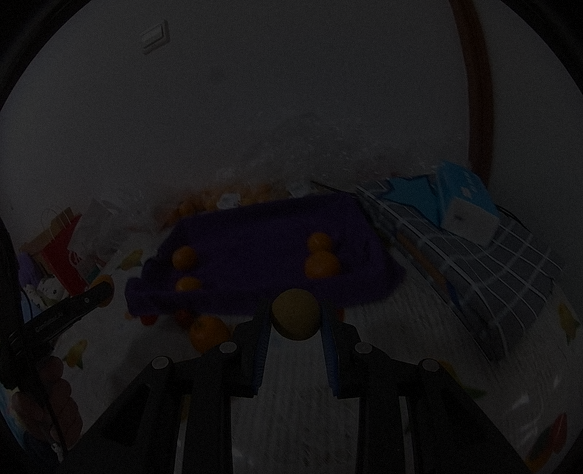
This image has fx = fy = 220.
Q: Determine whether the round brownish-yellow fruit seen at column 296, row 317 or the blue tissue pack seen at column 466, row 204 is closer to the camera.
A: The round brownish-yellow fruit
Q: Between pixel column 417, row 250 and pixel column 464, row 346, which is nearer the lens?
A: Pixel column 464, row 346
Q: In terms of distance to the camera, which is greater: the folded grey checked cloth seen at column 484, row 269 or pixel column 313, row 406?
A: The folded grey checked cloth seen at column 484, row 269
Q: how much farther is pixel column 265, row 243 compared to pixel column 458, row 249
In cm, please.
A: Approximately 12.4 cm
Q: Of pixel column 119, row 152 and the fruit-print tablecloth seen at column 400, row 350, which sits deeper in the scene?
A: Pixel column 119, row 152
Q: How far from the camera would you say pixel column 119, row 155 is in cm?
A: Approximately 48.8 cm
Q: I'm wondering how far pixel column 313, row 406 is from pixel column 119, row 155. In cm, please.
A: Approximately 77.4 cm
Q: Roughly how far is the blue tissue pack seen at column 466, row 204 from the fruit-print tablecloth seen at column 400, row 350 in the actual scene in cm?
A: Approximately 20.3 cm
